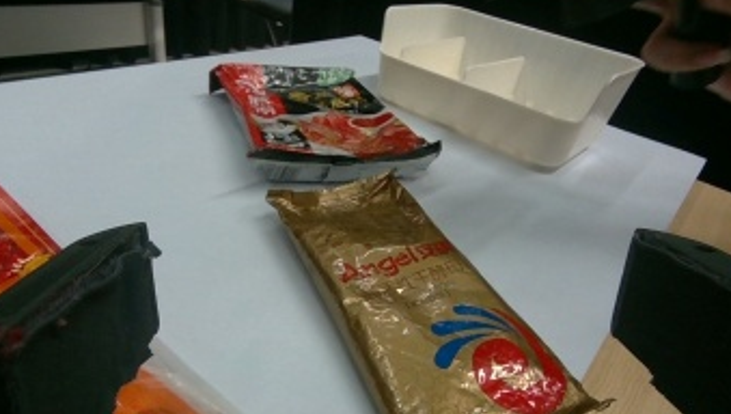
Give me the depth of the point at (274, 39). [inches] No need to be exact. 96 inches
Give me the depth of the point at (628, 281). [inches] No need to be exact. 3 inches
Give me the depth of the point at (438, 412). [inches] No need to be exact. 7 inches
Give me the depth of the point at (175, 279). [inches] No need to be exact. 10 inches
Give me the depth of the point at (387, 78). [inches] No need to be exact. 20 inches
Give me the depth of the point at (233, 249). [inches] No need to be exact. 11 inches
